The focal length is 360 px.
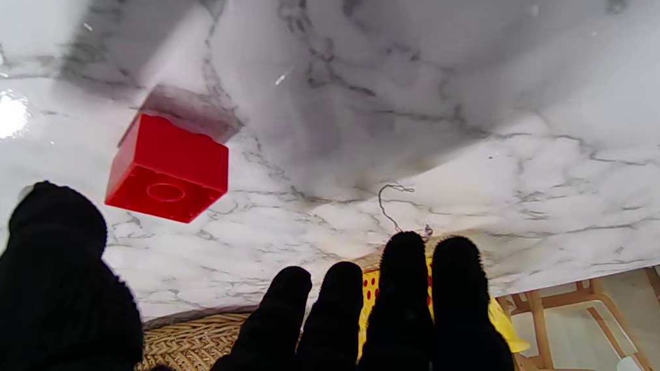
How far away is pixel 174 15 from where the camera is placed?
9.0cm

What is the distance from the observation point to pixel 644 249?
1.078 ft

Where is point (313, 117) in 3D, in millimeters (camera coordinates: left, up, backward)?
(6, 24, -129)

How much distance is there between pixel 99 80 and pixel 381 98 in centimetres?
8.9

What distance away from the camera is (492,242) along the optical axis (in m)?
0.27

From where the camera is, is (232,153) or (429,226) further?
(429,226)

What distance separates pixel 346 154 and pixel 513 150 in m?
0.07

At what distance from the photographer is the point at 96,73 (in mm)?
101

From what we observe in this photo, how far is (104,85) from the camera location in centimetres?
10.5

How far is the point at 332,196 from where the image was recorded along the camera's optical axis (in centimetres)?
18.2

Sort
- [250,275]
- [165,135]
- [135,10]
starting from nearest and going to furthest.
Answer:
[135,10] → [165,135] → [250,275]

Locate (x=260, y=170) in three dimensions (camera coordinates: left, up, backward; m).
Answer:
(0.031, 0.006, -0.154)

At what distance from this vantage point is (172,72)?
0.343 ft

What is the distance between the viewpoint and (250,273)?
0.28 m

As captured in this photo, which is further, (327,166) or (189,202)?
(327,166)

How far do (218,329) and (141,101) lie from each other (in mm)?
330

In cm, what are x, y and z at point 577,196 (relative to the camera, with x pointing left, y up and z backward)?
(-14.3, -0.7, -21.4)

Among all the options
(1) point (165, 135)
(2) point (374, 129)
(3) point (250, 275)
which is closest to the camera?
(1) point (165, 135)

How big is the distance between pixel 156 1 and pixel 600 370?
2.771ft

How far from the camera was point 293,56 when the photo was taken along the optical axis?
10.5 cm

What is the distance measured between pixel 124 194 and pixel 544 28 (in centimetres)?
14.1

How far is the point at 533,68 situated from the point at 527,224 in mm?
153

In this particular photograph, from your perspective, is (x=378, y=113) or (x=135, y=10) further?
(x=378, y=113)
